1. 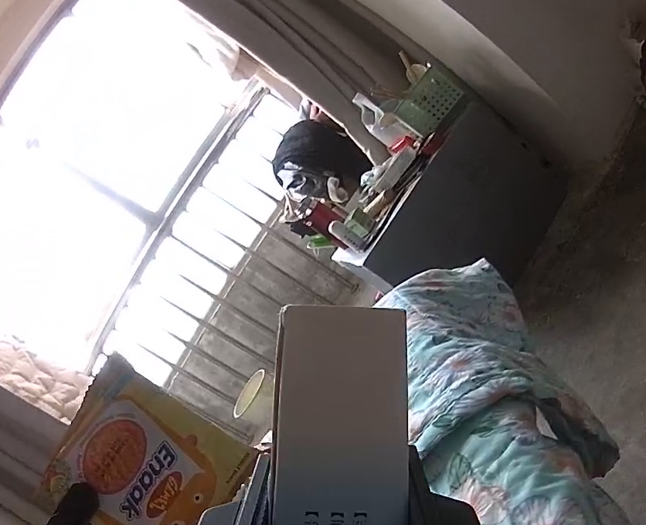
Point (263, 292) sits 257 centimeters from the camera.
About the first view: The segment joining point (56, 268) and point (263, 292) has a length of 124 centimeters.
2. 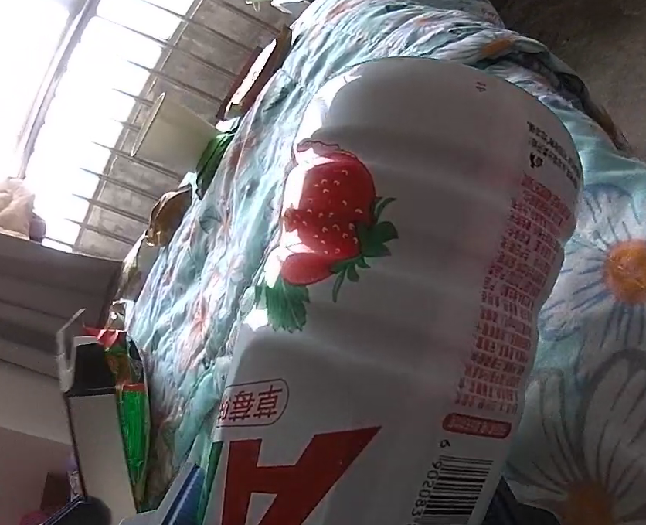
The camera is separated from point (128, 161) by 234 centimeters.
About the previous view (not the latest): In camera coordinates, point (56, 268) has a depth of 248 centimeters.
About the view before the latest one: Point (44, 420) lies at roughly 136 centimeters from the camera.
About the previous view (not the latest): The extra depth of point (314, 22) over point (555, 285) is 26 centimeters.
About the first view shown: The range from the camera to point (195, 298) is 251 centimeters.
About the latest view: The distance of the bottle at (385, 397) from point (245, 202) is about 27 centimeters.
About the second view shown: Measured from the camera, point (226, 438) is 8 centimeters away.
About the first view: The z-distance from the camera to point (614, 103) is 118 centimeters.
